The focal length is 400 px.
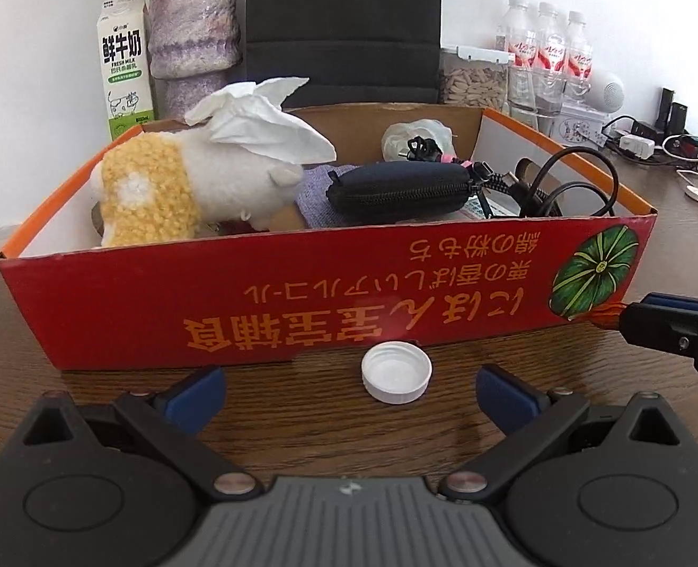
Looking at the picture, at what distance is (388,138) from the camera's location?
1.011 feet

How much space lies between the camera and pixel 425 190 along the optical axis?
0.180m

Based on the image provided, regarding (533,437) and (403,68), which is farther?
(403,68)

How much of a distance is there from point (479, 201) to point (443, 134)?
140 millimetres

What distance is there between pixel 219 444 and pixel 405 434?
0.076 m

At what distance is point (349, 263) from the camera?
5.80 inches

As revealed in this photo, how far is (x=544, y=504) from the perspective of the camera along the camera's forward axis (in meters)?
0.050

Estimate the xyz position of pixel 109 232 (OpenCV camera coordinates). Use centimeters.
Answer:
(-12.3, -2.5, 17.5)

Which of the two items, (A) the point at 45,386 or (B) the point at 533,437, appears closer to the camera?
(B) the point at 533,437

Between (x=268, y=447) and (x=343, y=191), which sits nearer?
(x=268, y=447)

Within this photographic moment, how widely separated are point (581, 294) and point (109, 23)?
62.3 cm

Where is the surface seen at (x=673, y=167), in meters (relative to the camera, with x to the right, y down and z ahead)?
(0.577, -0.201, 0.504)

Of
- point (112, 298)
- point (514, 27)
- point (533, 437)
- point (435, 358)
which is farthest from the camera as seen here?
point (514, 27)

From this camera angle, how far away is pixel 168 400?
3.98 inches

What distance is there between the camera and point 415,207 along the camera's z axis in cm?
18.5

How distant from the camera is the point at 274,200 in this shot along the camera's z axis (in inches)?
8.24

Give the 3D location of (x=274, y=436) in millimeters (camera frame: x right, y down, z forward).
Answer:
(-30, 62, 150)

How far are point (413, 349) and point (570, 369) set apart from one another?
0.084 meters

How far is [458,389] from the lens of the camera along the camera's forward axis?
16.9 cm

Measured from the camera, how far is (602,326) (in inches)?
7.05

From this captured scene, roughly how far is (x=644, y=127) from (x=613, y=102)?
12.2cm

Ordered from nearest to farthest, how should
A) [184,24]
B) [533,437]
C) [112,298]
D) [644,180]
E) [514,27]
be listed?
[533,437]
[112,298]
[184,24]
[644,180]
[514,27]

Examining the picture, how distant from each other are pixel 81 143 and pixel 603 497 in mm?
798
